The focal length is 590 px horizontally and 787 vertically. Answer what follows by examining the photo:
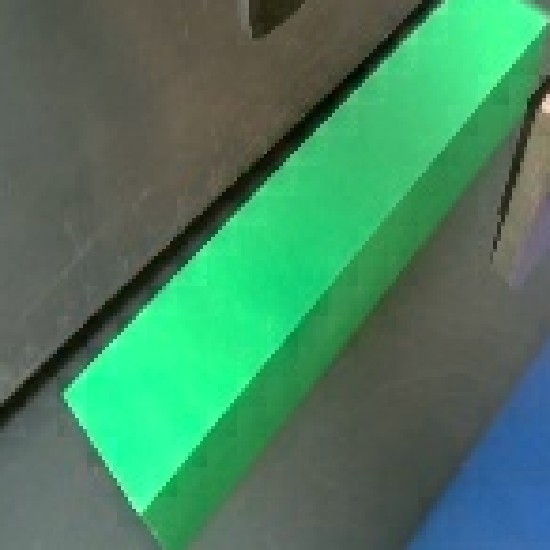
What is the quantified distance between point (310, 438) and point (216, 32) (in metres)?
0.120

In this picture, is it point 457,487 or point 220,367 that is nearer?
point 457,487

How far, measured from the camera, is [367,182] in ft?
0.638

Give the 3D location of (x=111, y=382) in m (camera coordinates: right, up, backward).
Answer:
(-0.045, -0.022, -0.173)

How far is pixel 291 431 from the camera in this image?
0.199 meters

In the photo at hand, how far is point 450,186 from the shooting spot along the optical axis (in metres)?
0.219

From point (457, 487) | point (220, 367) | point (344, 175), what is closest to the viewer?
point (457, 487)

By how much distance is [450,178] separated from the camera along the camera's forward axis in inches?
8.50

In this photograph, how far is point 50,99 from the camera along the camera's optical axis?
20.5cm

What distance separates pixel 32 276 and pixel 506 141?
188mm

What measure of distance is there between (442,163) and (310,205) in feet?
0.165

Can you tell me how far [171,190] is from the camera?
0.225 m

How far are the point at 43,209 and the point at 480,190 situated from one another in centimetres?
16.3

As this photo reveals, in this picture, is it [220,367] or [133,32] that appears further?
[133,32]

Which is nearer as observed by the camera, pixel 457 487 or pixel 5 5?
pixel 457 487

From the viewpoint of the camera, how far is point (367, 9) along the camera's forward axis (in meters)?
0.260

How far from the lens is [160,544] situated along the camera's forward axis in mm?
174

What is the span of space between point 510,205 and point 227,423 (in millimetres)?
89

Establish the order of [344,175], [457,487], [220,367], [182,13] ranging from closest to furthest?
[457,487]
[220,367]
[344,175]
[182,13]

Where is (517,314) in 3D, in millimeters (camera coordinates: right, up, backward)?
(89, -11, -208)

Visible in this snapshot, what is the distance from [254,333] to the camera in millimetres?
175

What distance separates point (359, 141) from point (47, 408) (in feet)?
0.416

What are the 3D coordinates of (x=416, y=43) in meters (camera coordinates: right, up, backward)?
(0.055, 0.068, -0.222)
